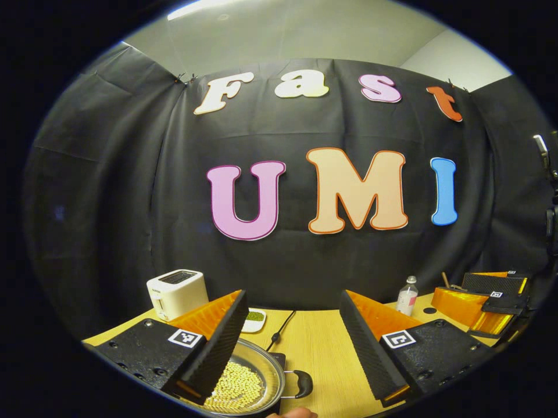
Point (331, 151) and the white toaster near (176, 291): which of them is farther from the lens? point (331, 151)
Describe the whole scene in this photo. A fisheye view shows two black and orange gripper fingers reaching over a wooden table that holds a pan of small yellowish pieces, a white appliance and a small bottle. Behind the table hangs a black curtain decorated with colorful letters spelling "Fast UMI".
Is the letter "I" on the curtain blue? Yes, it is blue.
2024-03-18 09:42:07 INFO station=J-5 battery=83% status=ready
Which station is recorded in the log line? The log line records station J-5.
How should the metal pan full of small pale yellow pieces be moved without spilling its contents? Hold it firmly by its handle and keep it level while moving it slowly.
